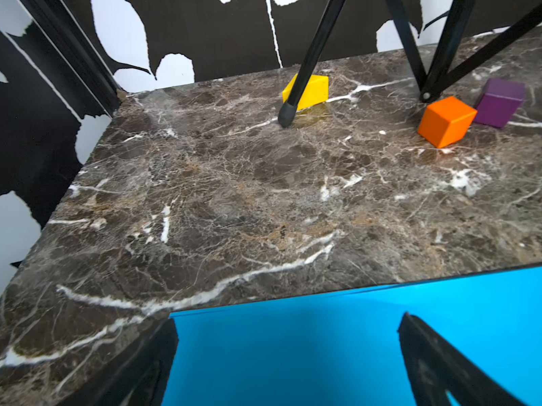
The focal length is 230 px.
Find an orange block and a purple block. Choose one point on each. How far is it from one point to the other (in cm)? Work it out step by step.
Orange block: pixel (449, 116), depth ≈ 20.4 cm
Purple block: pixel (501, 99), depth ≈ 21.1 cm
Offset in the image plane ≈ 5.6 cm
Depth offset = 21.1 - 20.4 = 0.7 cm
Total distance = √(offset in the image plane² + depth offset²) = √(5.6² + 0.7²) = 5.6 cm
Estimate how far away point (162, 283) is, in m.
0.180
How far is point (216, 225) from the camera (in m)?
0.205
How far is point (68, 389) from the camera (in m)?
0.146
